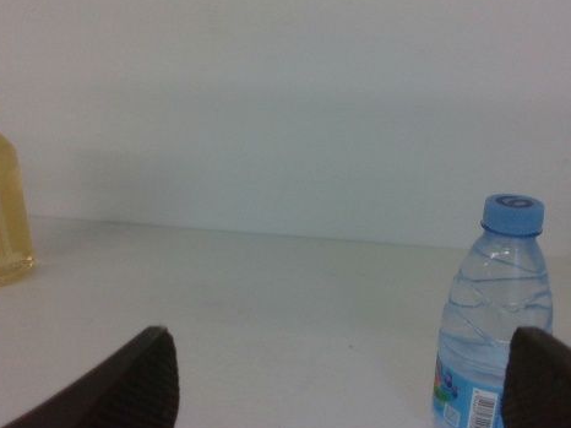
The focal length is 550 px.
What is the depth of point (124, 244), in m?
0.625
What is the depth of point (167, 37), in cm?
60.9
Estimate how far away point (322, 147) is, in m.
0.631
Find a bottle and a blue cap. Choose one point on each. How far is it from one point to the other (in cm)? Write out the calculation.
Bottle: at (500, 301), depth ≈ 31.1 cm
Blue cap: at (514, 215), depth ≈ 30.2 cm
Difference across the image ≈ 4.8 cm
Depth difference = 31.1 - 30.2 = 0.9 cm
Total distance = sqrt(difference across the image^2 + depth difference^2) = sqrt(4.8^2 + 0.9^2) = 4.9 cm
